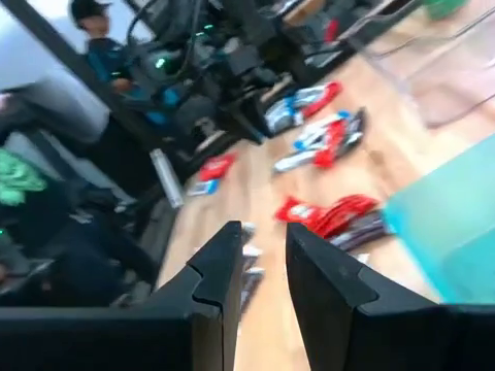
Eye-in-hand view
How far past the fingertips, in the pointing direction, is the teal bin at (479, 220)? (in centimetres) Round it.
12 centimeters
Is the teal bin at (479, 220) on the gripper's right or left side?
Right
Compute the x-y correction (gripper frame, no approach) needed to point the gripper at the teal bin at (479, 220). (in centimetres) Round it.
Right by 16 centimeters, down by 5 centimeters
